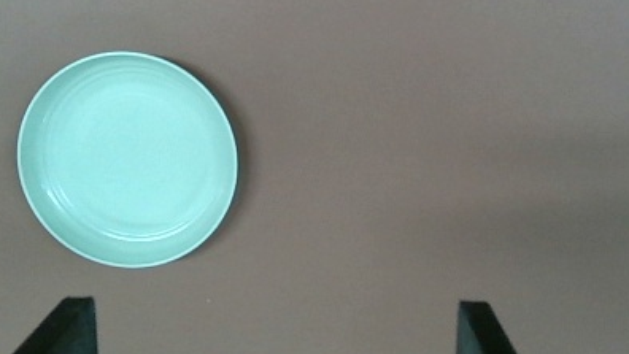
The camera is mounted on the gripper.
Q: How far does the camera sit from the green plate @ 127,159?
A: 57 cm.
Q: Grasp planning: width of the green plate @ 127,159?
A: 20 cm.
